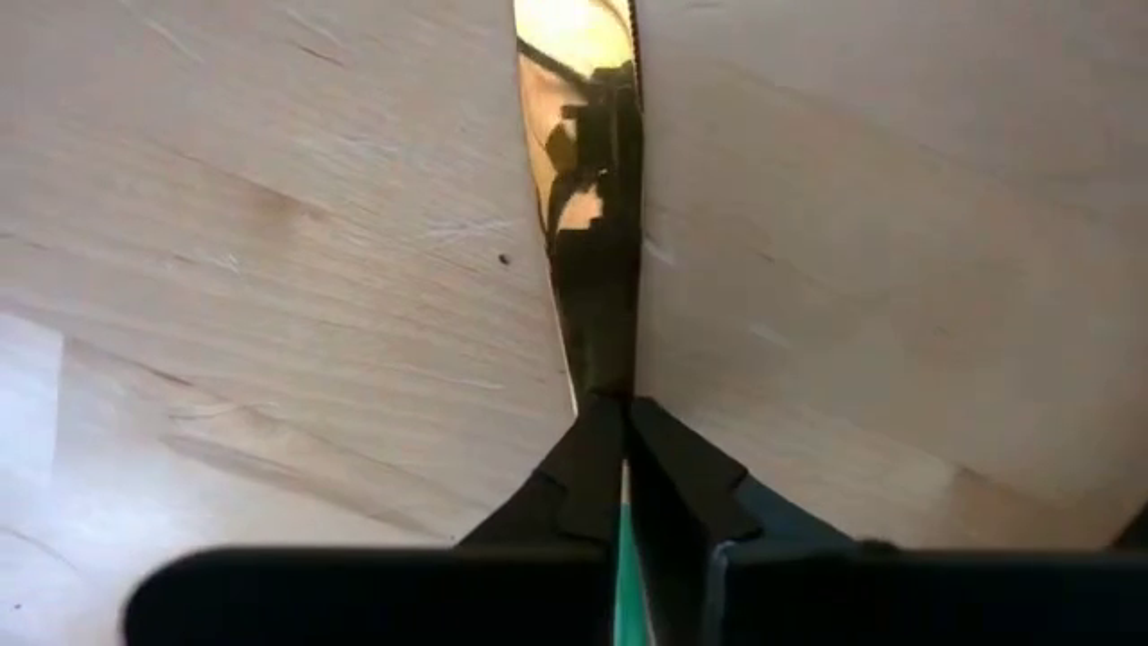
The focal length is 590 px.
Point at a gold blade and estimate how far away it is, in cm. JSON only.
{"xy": [576, 33], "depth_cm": 8.5}
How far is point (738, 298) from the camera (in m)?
0.10
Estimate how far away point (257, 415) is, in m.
0.11
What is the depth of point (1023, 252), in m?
0.09
